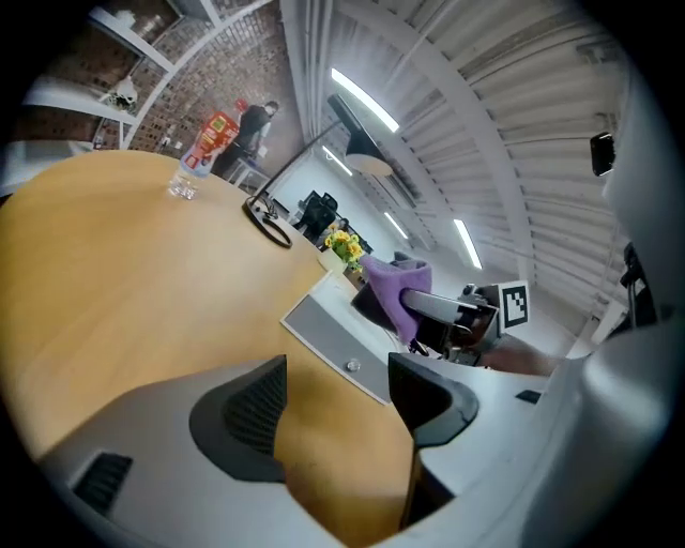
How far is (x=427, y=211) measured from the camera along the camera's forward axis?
3.829 meters

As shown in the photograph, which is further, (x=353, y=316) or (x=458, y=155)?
(x=458, y=155)

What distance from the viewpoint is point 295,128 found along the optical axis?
346.0 cm

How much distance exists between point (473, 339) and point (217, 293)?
332 millimetres

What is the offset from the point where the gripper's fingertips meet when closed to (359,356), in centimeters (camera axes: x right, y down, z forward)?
(1.8, 7.8, 12.3)

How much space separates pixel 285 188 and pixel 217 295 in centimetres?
536.9

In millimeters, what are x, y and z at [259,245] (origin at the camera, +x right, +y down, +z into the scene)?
(-200, -64, 368)

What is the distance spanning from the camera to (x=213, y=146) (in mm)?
206

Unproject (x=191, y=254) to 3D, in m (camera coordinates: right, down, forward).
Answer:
(-0.211, -0.025, 0.178)

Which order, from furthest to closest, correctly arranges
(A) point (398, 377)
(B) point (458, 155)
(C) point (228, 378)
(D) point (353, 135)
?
(B) point (458, 155) > (D) point (353, 135) > (A) point (398, 377) > (C) point (228, 378)

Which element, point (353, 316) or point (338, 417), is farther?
point (353, 316)

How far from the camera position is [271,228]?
52.9cm

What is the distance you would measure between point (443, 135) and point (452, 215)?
1.834 metres

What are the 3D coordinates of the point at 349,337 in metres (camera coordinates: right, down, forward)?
(0.011, 0.096, 0.228)

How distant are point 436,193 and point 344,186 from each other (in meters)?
2.857

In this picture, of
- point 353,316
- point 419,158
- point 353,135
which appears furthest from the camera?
point 419,158

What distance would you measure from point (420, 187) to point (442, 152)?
919 millimetres

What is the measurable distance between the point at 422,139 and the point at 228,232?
322.6 cm

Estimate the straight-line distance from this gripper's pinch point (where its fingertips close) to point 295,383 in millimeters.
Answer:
115

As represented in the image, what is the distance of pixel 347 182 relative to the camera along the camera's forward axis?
4.776m

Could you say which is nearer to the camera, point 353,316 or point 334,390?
point 334,390

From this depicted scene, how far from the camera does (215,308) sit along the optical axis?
158 millimetres

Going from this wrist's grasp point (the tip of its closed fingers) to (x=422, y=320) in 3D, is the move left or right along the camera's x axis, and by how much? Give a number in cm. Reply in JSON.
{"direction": "right", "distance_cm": 11.2}

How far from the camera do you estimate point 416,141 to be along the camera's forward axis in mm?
2241

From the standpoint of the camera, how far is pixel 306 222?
2229 millimetres

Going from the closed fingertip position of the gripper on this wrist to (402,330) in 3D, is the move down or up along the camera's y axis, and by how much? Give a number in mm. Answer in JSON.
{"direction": "down", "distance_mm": 30}

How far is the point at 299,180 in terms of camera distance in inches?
180.37
